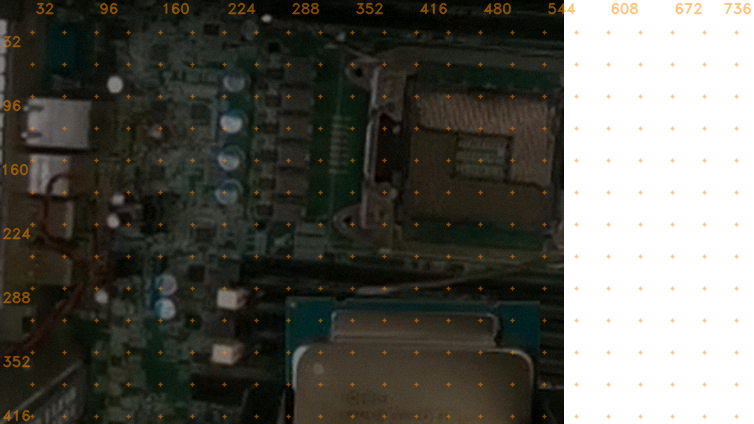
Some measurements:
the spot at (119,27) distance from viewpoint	332 millimeters
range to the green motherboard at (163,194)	336 millimeters
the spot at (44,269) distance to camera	328 millimeters
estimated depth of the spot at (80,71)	333 millimeters
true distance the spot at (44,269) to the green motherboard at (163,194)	51 millimeters
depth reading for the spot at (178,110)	332 millimeters
